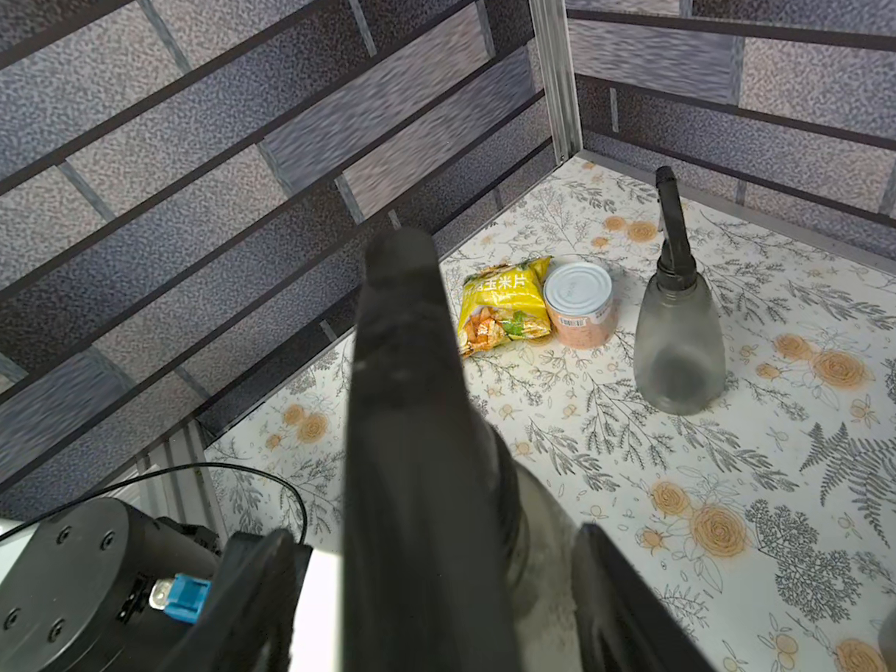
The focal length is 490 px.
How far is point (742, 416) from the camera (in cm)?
46.9
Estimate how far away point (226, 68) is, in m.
0.54
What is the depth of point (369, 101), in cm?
65.0
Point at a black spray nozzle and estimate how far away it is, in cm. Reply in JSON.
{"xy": [674, 276], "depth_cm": 40.7}
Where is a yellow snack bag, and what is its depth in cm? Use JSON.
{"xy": [503, 300], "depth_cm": 60.0}
